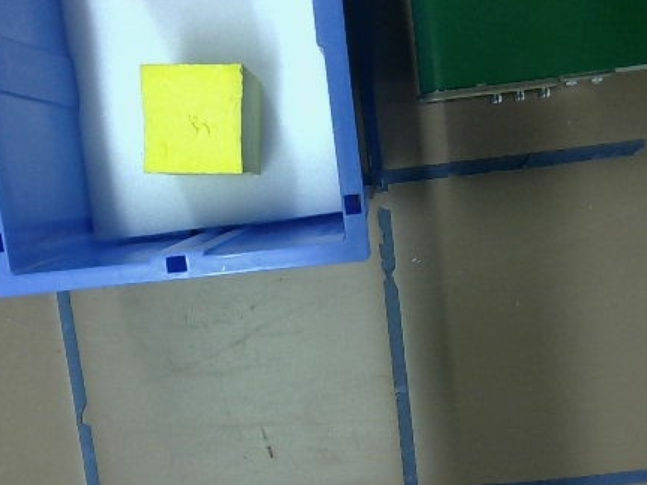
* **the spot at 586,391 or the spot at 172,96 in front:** spot at 172,96
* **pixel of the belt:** Not found.
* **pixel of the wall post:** No wall post in this image.
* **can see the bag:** False.
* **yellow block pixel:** 192,119
